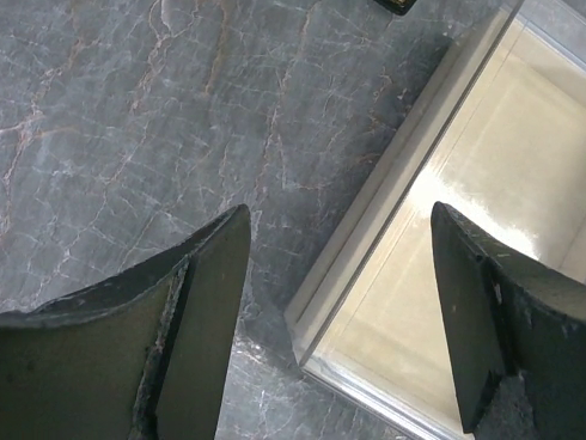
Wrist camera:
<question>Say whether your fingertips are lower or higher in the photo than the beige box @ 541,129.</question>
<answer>Lower.</answer>
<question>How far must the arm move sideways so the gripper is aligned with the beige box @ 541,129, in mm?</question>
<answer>133mm to the right.</answer>
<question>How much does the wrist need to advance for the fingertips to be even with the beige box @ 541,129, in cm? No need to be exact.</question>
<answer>13cm.</answer>
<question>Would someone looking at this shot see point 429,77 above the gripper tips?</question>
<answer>Yes.</answer>
